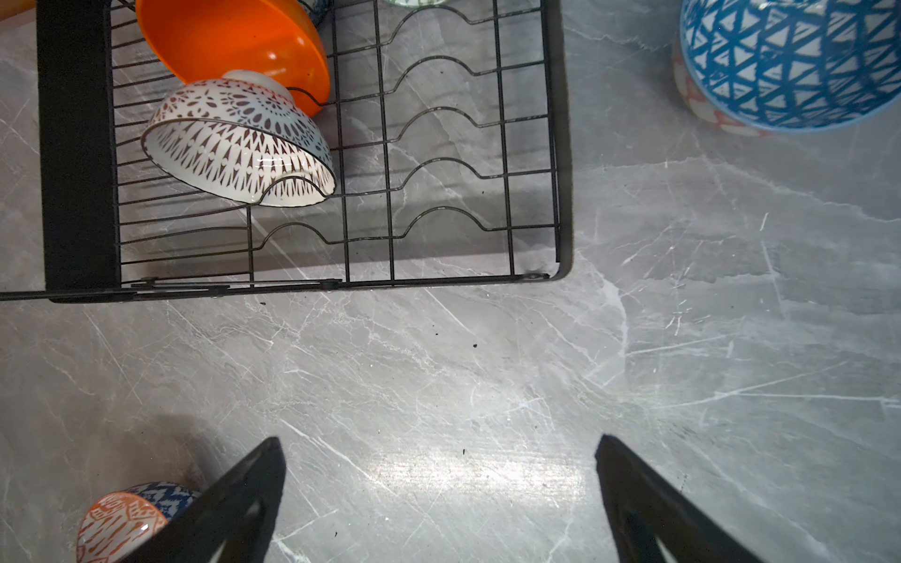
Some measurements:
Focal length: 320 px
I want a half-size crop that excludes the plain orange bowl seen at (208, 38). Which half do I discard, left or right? left
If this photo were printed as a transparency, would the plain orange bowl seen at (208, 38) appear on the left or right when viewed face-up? left
